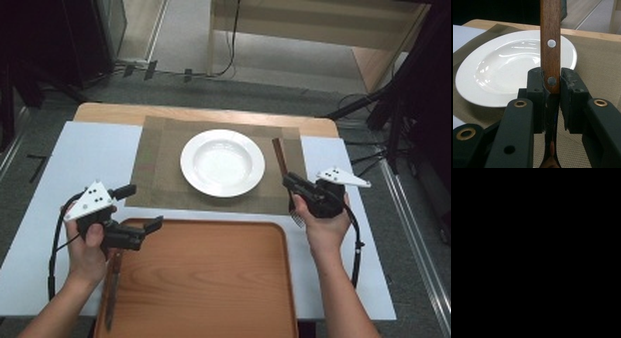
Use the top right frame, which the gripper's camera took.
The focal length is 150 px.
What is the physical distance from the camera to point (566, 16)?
219.8 cm

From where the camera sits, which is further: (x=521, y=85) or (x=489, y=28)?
(x=489, y=28)

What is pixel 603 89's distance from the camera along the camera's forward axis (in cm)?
23.7

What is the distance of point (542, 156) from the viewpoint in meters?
0.18

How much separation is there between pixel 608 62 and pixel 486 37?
1.092 ft

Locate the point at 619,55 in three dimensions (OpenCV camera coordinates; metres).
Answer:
(0.160, -0.055, 0.290)

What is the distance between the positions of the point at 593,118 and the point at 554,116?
3.5 cm

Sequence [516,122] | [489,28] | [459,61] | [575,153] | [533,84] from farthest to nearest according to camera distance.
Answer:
[489,28] → [459,61] → [575,153] → [533,84] → [516,122]

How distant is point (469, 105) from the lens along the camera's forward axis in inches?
10.19

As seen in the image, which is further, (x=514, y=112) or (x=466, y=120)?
(x=466, y=120)

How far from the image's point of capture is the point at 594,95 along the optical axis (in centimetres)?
23.1

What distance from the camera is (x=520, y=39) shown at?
0.34 metres

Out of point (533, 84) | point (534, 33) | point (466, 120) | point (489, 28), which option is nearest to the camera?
point (533, 84)

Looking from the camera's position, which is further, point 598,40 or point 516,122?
point 598,40

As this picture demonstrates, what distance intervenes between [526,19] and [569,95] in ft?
4.71

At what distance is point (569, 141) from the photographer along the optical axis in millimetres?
187

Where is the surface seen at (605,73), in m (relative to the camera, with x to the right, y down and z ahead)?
(0.118, -0.018, 0.261)

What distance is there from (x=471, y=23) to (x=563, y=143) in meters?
0.59

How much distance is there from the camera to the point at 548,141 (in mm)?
99

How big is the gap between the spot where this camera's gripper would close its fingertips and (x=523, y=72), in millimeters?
184

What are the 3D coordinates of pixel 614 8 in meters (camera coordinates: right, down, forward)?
(0.660, -0.647, 1.272)

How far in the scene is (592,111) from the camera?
68 mm

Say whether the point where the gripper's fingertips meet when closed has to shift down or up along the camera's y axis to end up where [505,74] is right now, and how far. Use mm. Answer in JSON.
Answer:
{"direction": "up", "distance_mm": 25}

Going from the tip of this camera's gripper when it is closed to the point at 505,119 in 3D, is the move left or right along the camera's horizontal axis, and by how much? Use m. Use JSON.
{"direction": "left", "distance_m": 0.024}

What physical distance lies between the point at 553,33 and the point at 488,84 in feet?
0.66

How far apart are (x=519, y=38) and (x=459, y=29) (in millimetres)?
309

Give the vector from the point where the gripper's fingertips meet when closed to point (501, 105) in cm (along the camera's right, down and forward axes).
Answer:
(-5.8, 2.1, 8.7)
